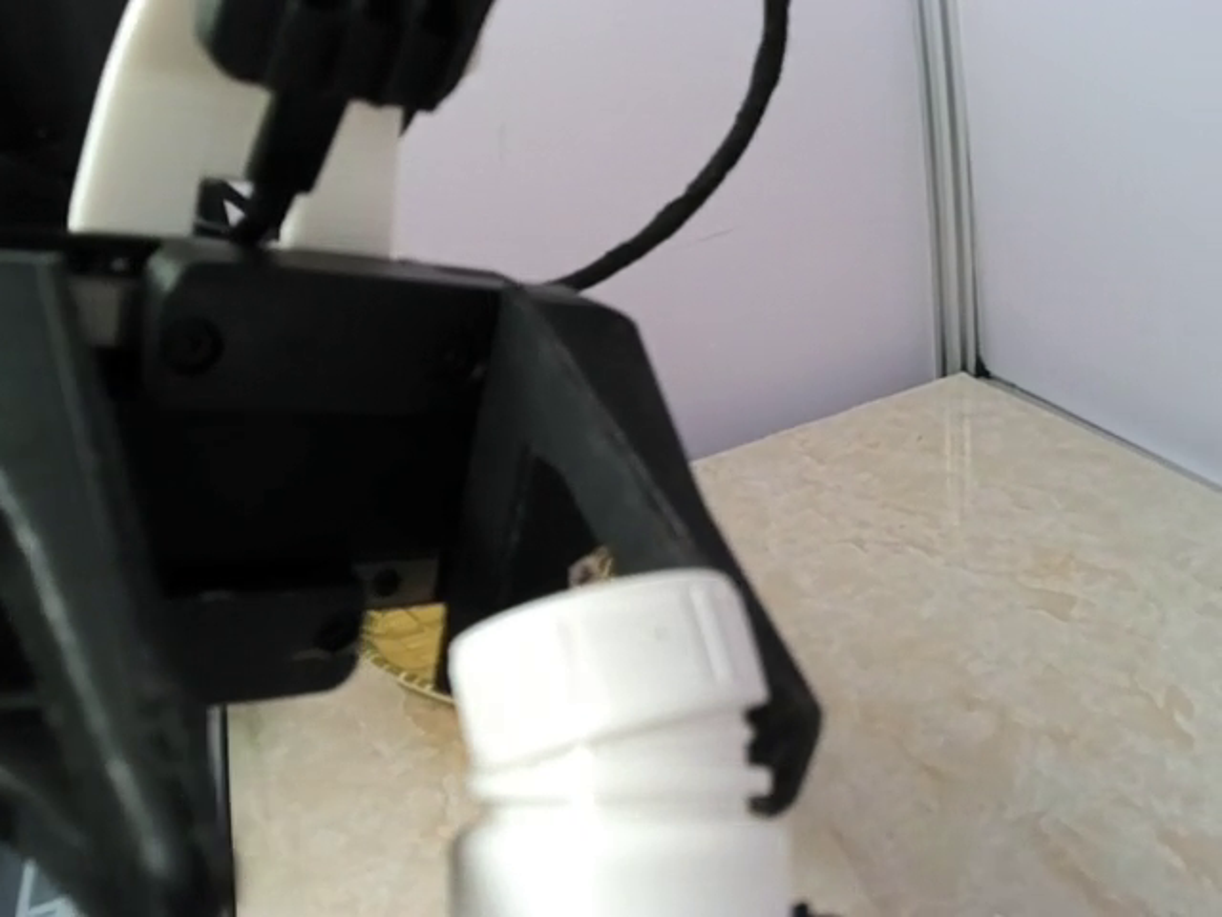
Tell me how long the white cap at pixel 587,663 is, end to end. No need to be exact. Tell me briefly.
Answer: I'd say 28 millimetres.
